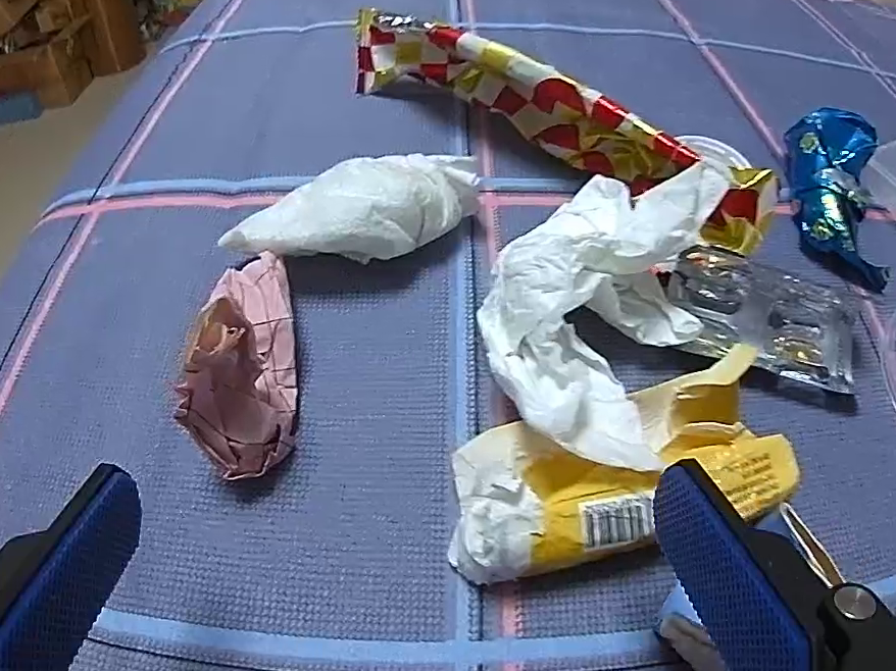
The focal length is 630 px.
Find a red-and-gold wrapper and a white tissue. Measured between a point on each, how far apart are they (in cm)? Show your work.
Red-and-gold wrapper: pixel (582, 126), depth ≈ 21.9 cm
White tissue: pixel (366, 209), depth ≈ 19.1 cm
Difference across the image ≈ 8.5 cm
Depth difference = 21.9 - 19.1 = 2.8 cm
Distance = √(difference across the image² + depth difference²) = √(8.5² + 2.8²) = 8.9 cm
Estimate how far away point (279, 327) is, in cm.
17.6
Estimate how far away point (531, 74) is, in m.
0.22
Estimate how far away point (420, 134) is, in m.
0.27
